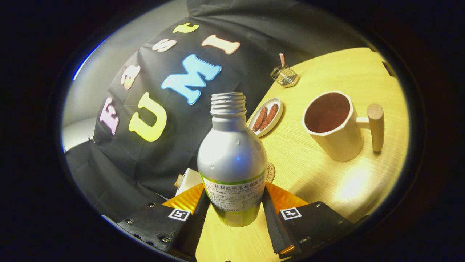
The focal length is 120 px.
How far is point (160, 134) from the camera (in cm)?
65.0
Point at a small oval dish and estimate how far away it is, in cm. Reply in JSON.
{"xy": [266, 116], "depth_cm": 49.6}
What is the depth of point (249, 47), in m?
0.645
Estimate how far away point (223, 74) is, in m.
0.667
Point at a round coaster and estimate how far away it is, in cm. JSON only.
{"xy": [270, 171], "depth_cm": 29.6}
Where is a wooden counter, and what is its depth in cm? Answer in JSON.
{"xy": [327, 174], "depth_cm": 16.4}
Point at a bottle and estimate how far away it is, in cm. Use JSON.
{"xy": [232, 163], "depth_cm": 8.2}
